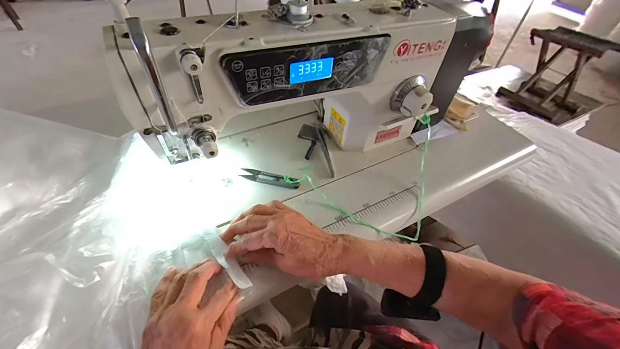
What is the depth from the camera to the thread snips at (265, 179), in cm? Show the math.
Opposite edges: (239, 174), (299, 187)
Actual size parallel to the image plane ~ 9.6 cm
Size in the image = sqrt((299 - 239)**2 + (187 - 174)**2) = 61 px
Focal length ~ 270 px
Distance from the camera = focal length * actual size / size in the image = 270 * 9.6 / 61 = 42.5 cm
